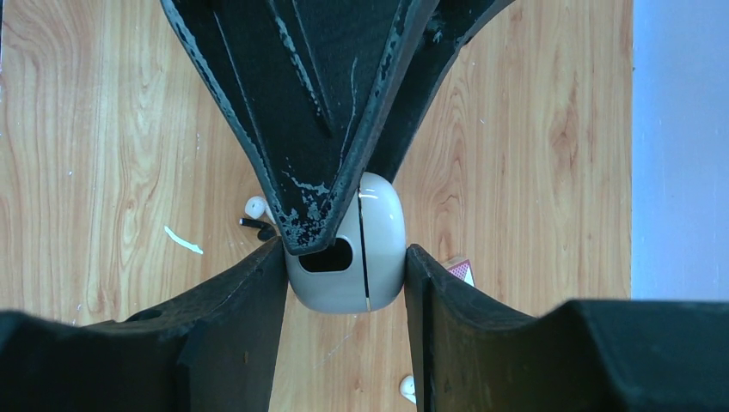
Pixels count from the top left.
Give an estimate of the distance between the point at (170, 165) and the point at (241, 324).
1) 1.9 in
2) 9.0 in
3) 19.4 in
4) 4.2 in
2
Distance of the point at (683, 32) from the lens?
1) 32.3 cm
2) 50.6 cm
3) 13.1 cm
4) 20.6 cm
2
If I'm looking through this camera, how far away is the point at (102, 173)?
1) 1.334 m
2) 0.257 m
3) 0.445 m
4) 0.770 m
2
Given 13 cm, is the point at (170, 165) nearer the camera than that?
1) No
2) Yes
1
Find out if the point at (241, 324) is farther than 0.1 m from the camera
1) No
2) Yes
1
